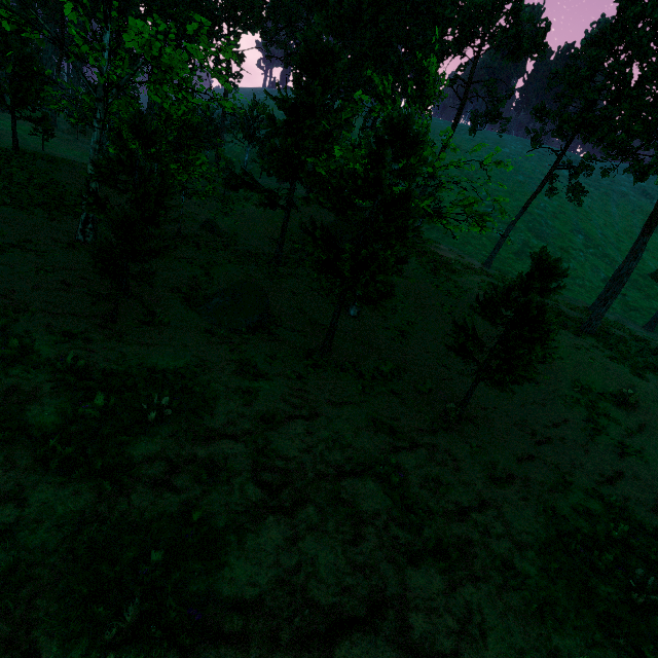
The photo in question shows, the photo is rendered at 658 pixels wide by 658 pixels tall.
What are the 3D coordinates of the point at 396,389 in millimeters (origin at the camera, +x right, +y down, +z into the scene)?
(2520, 2251, 12312)

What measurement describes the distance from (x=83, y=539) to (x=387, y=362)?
11.4m

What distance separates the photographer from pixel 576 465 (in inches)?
444

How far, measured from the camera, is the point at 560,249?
149 ft

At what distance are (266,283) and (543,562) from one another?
1550 centimetres

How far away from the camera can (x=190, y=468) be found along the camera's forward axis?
6.50m

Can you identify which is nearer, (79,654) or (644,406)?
(79,654)

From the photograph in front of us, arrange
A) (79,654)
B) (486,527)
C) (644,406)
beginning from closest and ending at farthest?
(79,654) → (486,527) → (644,406)

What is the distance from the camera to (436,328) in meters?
19.7

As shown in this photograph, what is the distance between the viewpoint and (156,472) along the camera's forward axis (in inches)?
244

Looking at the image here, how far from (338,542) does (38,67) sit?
35291mm

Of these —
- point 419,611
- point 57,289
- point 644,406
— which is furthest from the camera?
point 644,406

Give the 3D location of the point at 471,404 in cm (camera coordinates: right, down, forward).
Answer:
(580, 308, 1340)

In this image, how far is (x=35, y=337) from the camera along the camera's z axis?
8562mm

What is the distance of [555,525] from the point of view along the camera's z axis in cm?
824

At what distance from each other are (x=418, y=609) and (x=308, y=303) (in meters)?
14.3

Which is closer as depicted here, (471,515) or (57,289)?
(471,515)

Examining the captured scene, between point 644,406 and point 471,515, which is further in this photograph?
point 644,406

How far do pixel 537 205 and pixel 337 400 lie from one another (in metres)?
62.9

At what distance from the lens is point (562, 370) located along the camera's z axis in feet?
54.1

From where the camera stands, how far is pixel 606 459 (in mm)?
11820

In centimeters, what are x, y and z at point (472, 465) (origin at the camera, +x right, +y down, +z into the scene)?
(414, 394, 951)

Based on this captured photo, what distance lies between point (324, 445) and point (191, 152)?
741 inches
